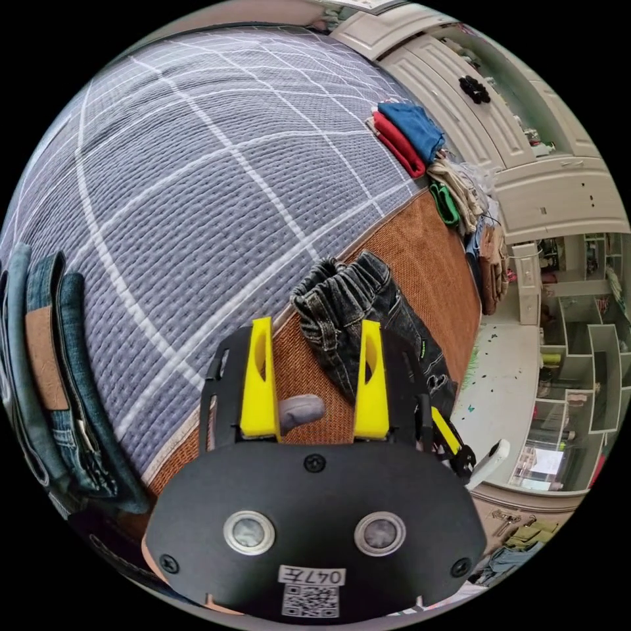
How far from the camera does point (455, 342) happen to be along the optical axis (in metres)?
0.687

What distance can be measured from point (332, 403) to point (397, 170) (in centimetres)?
77.1

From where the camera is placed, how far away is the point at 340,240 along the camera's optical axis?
353 mm

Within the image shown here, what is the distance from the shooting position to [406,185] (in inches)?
20.80

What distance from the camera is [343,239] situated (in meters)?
0.357

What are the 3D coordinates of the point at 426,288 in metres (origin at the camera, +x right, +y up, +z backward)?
(0.359, 0.103, -0.543)

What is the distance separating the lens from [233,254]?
24.5 cm

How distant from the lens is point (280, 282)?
283 millimetres

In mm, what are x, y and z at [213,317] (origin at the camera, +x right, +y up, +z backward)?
(-141, 2, -229)

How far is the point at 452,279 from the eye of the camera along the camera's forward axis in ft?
2.256

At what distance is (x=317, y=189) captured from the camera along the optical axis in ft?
1.062

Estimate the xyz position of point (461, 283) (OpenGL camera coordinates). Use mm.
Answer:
(732, 182, -756)

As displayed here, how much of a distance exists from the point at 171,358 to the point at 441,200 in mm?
1020

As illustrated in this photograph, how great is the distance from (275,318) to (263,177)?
0.257 meters

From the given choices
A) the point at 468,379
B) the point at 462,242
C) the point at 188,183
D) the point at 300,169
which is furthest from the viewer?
the point at 468,379

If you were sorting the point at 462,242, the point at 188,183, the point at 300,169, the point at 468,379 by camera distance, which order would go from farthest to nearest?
1. the point at 468,379
2. the point at 462,242
3. the point at 300,169
4. the point at 188,183

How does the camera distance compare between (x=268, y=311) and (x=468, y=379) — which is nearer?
(x=268, y=311)

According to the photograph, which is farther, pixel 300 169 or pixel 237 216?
pixel 300 169

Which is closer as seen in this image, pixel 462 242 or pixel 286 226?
pixel 286 226

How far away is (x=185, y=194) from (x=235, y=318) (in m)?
0.215

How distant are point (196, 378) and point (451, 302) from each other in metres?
0.883

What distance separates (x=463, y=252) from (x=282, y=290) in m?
1.046

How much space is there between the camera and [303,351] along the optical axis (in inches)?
11.95
